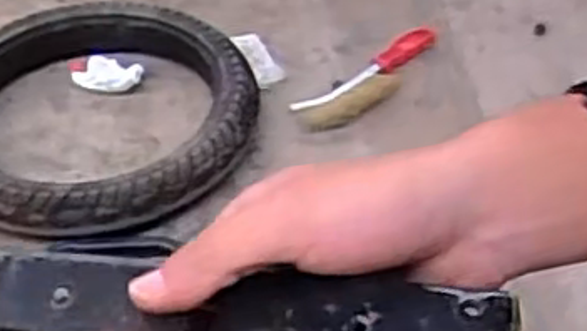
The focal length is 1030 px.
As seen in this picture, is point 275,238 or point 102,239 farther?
point 102,239

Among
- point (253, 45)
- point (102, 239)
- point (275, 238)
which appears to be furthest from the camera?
point (253, 45)

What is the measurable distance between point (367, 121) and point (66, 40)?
370 millimetres

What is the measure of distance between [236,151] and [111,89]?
21.5cm

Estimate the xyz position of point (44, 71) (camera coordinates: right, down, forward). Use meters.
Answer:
(-0.295, -0.112, 1.220)

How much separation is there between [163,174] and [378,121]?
27.5cm

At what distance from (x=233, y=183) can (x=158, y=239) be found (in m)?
0.103

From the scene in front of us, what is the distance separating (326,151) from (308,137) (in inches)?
1.02

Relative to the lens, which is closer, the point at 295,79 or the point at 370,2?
the point at 295,79

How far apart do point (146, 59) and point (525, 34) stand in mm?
473

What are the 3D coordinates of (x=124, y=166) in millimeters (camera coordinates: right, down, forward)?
(-179, 1, 1096)

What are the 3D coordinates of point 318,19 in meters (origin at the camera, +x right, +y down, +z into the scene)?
(0.032, -0.188, 1.316)

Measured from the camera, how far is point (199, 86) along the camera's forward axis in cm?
120.7

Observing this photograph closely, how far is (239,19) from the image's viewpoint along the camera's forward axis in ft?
4.330

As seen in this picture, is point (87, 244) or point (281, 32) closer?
point (87, 244)

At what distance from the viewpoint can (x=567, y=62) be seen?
1239 millimetres

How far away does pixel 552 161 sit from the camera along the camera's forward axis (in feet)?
1.194

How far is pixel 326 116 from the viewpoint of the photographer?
3.813 ft

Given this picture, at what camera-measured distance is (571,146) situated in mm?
367

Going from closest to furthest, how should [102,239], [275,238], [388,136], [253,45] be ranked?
[275,238] < [102,239] < [388,136] < [253,45]

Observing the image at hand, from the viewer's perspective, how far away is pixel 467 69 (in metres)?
1.219

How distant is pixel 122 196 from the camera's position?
1010 millimetres

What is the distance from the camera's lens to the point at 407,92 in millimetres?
1194
